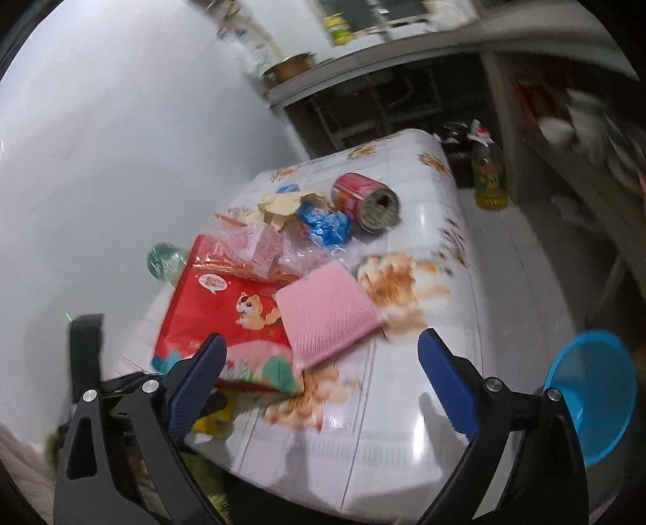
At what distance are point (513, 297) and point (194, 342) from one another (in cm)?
80.7

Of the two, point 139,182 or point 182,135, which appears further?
point 182,135

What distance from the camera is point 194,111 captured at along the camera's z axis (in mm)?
617

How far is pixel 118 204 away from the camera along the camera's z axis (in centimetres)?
41.6

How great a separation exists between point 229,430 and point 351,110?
1638 mm

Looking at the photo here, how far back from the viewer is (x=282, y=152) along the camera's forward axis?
1.077 metres

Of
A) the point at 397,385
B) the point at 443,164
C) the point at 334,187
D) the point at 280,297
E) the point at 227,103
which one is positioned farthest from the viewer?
the point at 227,103

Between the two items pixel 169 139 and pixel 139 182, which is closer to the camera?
pixel 139 182

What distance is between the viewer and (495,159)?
72.6 cm

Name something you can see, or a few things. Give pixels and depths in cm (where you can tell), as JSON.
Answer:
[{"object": "blue wrapper", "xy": [323, 226], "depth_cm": 31.6}, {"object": "oil bottle", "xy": [488, 177], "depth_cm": 77.8}, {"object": "red packet", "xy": [222, 311], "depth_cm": 23.1}, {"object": "table", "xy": [423, 383]}, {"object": "white wall", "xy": [101, 141]}, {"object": "can", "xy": [363, 200], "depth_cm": 27.6}]

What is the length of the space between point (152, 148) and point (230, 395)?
636 mm

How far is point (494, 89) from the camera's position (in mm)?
568

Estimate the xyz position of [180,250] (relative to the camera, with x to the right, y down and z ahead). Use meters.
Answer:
(-0.199, -0.023, 0.315)

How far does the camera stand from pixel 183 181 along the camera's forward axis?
23.38 inches

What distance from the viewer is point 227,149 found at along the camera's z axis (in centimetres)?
75.6

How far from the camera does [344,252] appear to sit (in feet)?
1.035

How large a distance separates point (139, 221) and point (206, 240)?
1.121 feet

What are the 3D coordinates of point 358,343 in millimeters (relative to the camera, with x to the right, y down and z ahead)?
(34, 67, 208)
